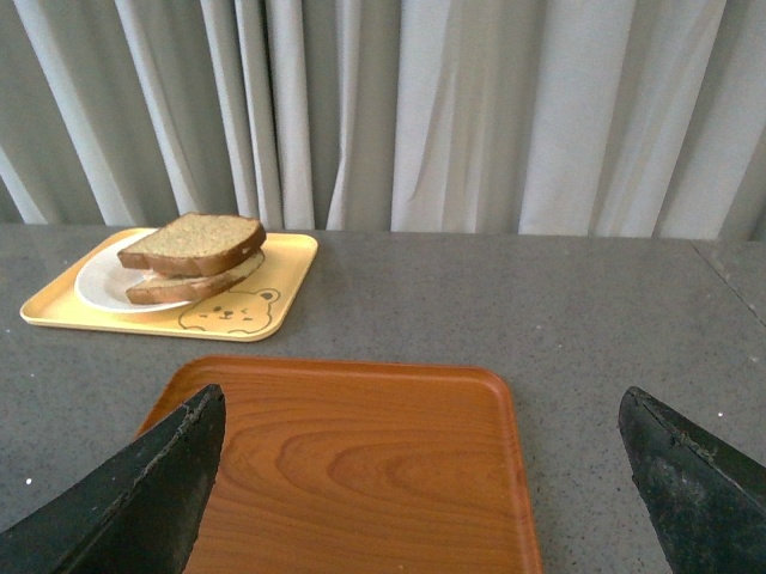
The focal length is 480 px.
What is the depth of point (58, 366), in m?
0.477
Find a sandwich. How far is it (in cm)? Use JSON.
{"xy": [198, 256], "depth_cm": 49.9}
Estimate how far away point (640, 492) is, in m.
0.091
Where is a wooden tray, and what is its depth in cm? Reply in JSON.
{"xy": [360, 466], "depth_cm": 36.7}
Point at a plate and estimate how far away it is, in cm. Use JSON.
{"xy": [102, 281], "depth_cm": 57.0}
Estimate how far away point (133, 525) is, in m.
0.068
